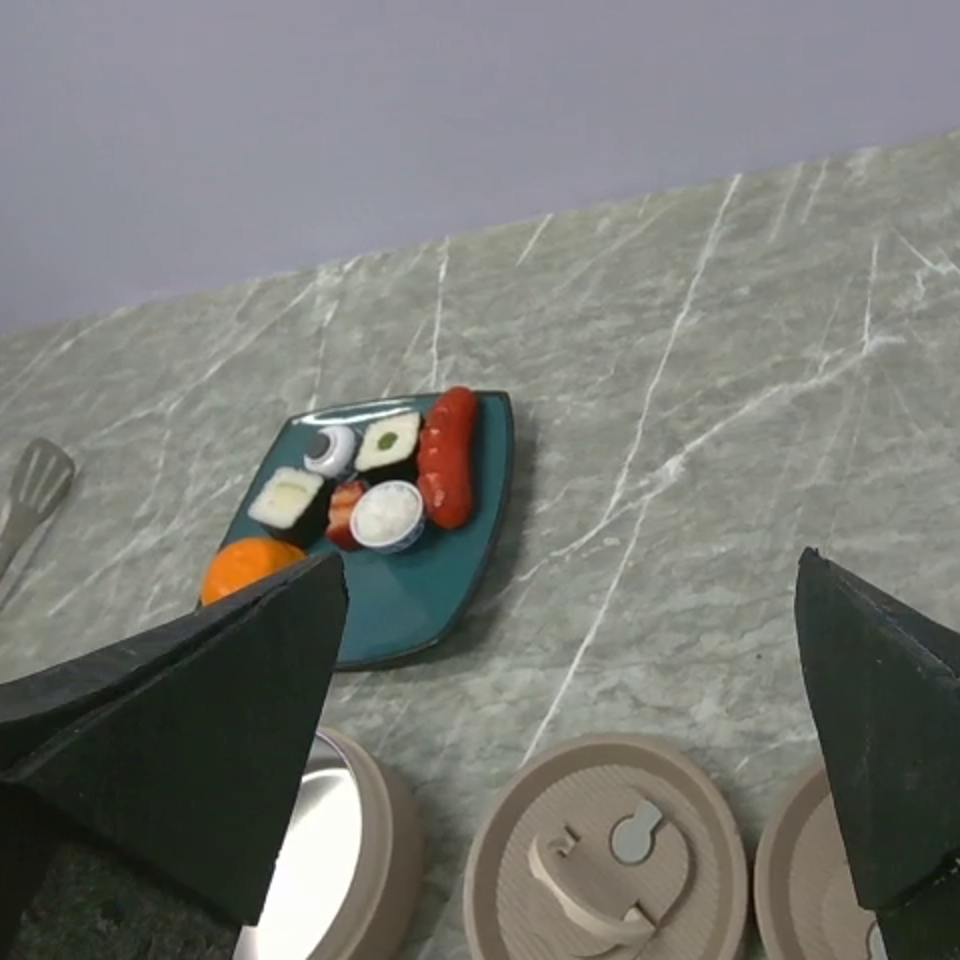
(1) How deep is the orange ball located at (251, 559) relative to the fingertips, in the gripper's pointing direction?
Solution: around 16.2cm
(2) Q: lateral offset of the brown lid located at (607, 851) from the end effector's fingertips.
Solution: 1.1cm to the right
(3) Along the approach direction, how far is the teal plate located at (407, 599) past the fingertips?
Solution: around 13.8cm
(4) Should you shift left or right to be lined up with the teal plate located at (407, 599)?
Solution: left
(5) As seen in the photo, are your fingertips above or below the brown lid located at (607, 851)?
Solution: above
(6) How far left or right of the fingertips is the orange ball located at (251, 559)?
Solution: 18.7cm to the left
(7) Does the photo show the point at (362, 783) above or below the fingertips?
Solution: below
